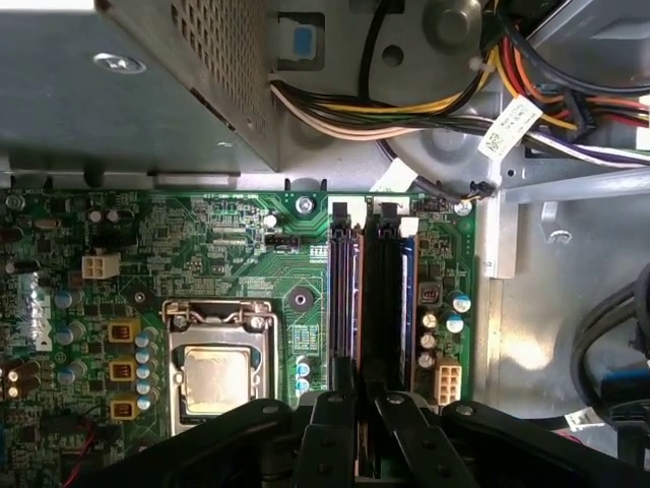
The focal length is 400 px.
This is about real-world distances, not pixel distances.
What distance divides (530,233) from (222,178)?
15.4cm

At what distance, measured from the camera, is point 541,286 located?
20.4 cm

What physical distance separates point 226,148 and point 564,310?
0.607 ft

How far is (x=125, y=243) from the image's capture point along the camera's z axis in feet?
0.603

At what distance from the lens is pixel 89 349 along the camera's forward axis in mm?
188

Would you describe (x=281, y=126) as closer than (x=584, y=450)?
No

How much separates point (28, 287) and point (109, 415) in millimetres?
71

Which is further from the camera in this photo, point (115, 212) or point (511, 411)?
point (511, 411)

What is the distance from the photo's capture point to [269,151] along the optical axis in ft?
0.529

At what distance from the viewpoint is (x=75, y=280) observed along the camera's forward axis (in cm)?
18.3

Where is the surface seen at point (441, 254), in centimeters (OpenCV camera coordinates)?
(5.4, 0.3, 18.6)

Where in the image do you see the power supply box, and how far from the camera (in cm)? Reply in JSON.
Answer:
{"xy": [133, 82], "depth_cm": 6.1}

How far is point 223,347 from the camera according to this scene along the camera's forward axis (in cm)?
18.4

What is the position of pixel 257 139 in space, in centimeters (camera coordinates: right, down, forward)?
(-2.2, -3.6, 13.2)

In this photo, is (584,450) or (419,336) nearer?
(584,450)

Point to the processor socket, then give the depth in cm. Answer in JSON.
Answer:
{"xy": [215, 379], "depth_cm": 18.5}

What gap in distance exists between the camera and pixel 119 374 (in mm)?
184

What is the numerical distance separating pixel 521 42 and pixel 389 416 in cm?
11.0

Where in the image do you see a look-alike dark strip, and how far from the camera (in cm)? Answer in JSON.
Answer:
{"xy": [391, 306], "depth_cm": 16.8}

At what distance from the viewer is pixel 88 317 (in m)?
0.187
